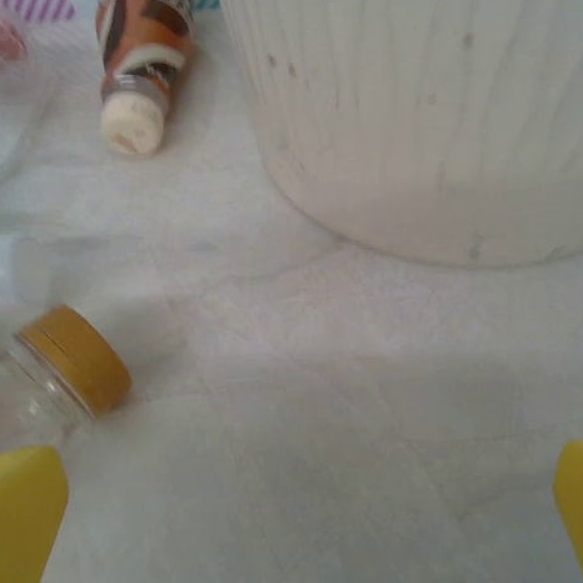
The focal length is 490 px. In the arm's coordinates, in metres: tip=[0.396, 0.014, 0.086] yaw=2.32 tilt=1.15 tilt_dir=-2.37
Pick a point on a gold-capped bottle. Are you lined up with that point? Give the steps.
Gold-capped bottle: pixel (63, 364)
Spot straight below the gripper: (323, 551)
Gap right in the picture: about -0.080 m
Gap up in the picture: about 0.047 m
Picture right, in the arm's axes = (cos(yaw), sin(yaw)) = (cos(2.32), sin(2.32)) = (-0.681, 0.732)
Picture up, in the arm's axes = (-sin(yaw), cos(yaw)) = (-0.732, -0.681)
Move = gap right * picture right + gap up * picture up = -0.080 * (-0.681, 0.732) + 0.047 * (-0.732, -0.681) = (0.020, -0.091) m
New position = tip + move = (0.396, 0.014) + (0.020, -0.091) = (0.416, -0.077) m
Distance to move = sqrt(0.020^2 + (-0.091)^2) = 0.093 m
Lined up (within 0.02 m)? 0.093 >= 0.02, so no
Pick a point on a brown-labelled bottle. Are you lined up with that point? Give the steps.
Brown-labelled bottle: pixel (145, 46)
Spot straight below the gripper: (323, 551)
Gap right in the picture: about -0.091 m
Gap up in the picture: about 0.249 m
Picture right, in the arm's axes = (cos(yaw), sin(yaw)) = (cos(2.32), sin(2.32)) = (-0.681, 0.732)
Picture up, in the arm's axes = (-sin(yaw), cos(yaw)) = (-0.732, -0.681)
Move = gap right * picture right + gap up * picture up = -0.091 * (-0.681, 0.732) + 0.249 * (-0.732, -0.681) = (-0.120, -0.236) m
New position = tip + move = (0.396, 0.014) + (-0.120, -0.236) = (0.276, -0.222) m
Distance to move = sqrt((-0.120)^2 + (-0.236)^2) = 0.265 m
Lined up (within 0.02 m)? 0.265 >= 0.02, so no
